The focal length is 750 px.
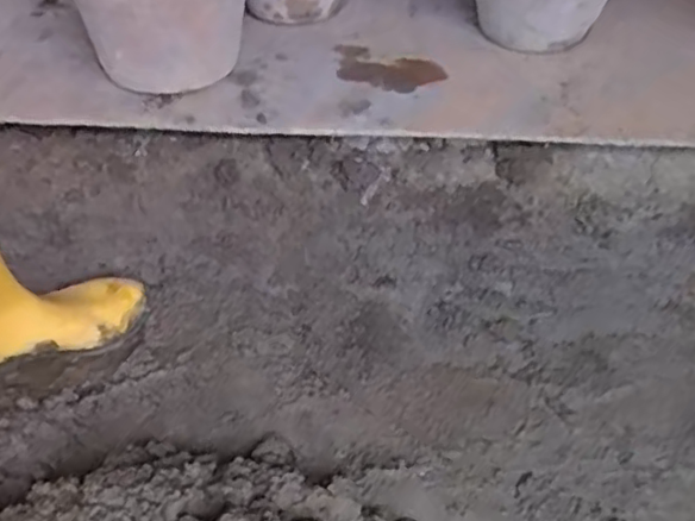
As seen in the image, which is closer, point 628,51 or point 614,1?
point 628,51

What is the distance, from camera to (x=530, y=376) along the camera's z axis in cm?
97.9

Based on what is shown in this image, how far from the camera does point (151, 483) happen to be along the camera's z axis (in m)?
0.781

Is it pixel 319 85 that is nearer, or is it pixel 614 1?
pixel 319 85

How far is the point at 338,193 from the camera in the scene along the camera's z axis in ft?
3.189

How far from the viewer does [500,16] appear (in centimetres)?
103.8

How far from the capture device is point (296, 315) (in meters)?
1.012

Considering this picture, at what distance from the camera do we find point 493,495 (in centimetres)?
88.8

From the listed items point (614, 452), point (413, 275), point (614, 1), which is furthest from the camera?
point (614, 1)

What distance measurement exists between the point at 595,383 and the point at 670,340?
0.449 feet

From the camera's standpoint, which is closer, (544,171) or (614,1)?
(544,171)

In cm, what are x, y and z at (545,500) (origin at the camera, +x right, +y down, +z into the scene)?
(23.1, 28.1, 88.2)

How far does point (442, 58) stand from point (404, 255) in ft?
0.914

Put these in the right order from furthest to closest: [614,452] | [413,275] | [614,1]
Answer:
1. [614,1]
2. [413,275]
3. [614,452]

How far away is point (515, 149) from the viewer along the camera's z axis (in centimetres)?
97.5

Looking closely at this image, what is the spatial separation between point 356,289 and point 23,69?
0.552m

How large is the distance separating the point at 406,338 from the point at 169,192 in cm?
37.0

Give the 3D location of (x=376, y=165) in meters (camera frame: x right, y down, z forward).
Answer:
(0.037, -0.121, 0.971)

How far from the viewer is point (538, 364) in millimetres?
988

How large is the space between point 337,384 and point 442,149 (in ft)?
1.092

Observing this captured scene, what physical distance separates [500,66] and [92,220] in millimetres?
601

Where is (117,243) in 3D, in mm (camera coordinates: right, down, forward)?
(-313, -23, 1006)

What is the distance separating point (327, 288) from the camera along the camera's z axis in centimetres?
102.5
